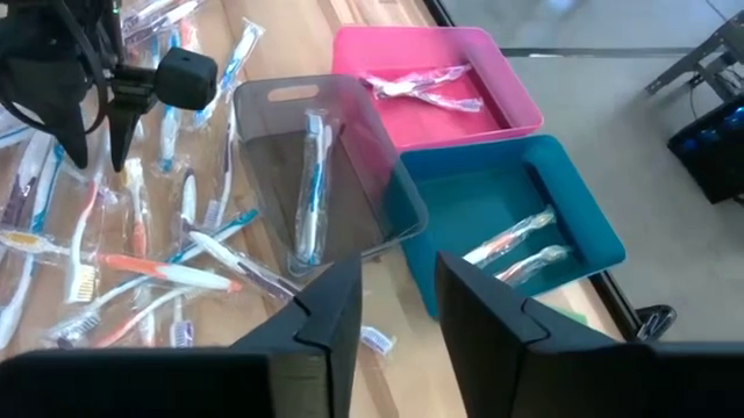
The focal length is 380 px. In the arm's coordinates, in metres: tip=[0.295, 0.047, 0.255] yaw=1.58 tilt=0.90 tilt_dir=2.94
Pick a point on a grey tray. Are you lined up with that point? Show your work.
Grey tray: pixel (350, 233)
Where the gripper would land if it went straight down: (305, 368)
Offset right in the image ≈ 0.038 m
Offset up in the image ≈ 0.138 m
Image right, in the arm's axes = (cos(yaw), sin(yaw)) = (cos(1.58), sin(1.58)) = (-0.009, 1.000)
Image up, in the arm's axes = (-sin(yaw), cos(yaw)) = (-1.000, -0.009)
Move = offset right × image right + offset up × image up = 0.038 × (-0.009, 1.000) + 0.138 × (-1.000, -0.009) = (-0.138, 0.037) m
Target = tip + move = (0.295, 0.047) + (-0.138, 0.037) = (0.157, 0.084) m
Length of the move = √((-0.138)² + 0.037²) = 0.143 m
Lined up (within 0.02 m)? 0.143 ≥ 0.02, so no
